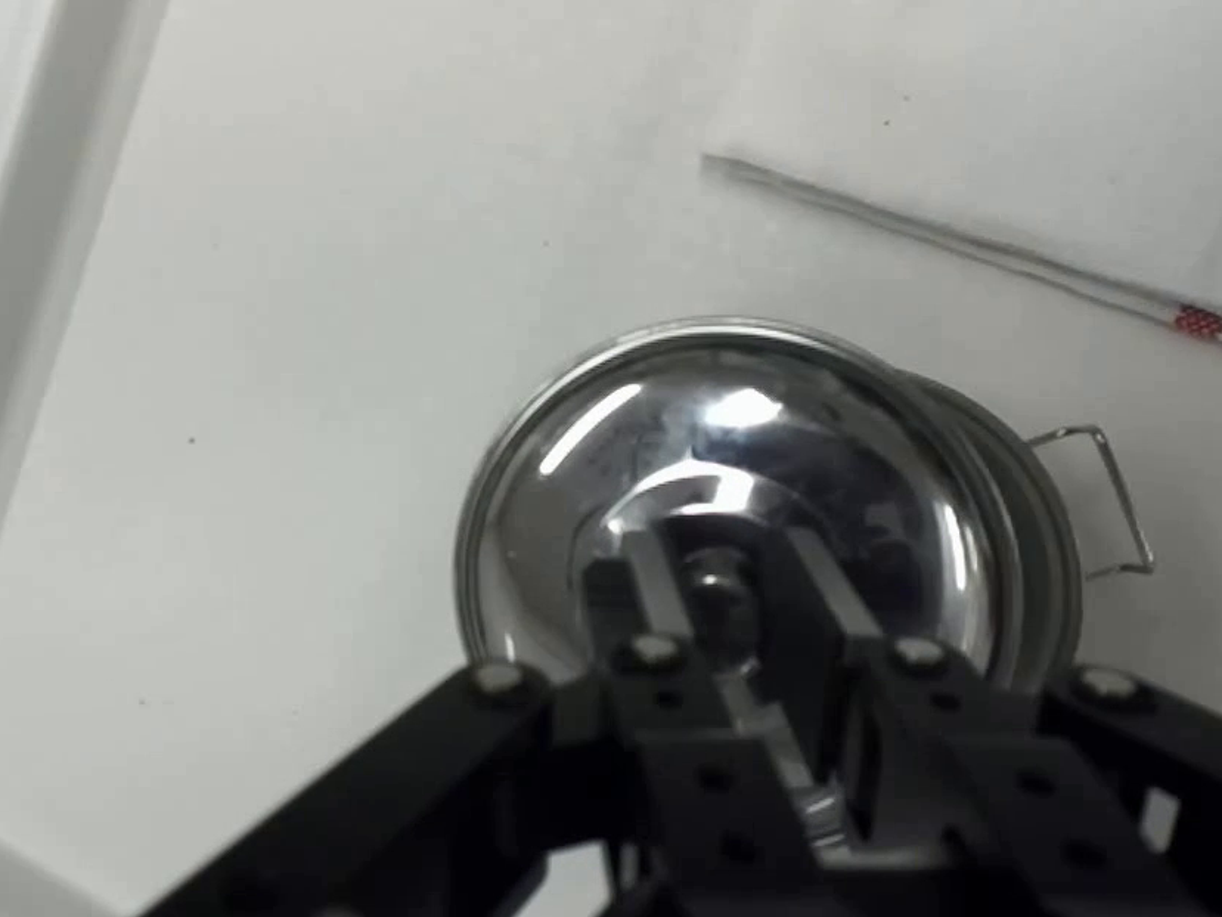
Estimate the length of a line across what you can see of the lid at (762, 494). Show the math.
Actual size ≈ 8.8 cm
Edge pixels: (466, 506), (991, 486)
Size in the image = √((991 − 466)² + (506 − 486)²) = 525 px
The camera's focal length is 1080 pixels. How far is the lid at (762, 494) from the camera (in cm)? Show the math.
Depth = focal length × actual size ÷ size in the image = 1080 × 8.8 ÷ 525 = 18.1 cm
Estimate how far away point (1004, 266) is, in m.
0.254
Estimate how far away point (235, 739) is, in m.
0.329
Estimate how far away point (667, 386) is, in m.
0.184
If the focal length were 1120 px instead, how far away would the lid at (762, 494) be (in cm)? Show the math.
Depth = focal length × actual size ÷ size in the image = 1120 × 8.8 ÷ 525 = 18.8 cm
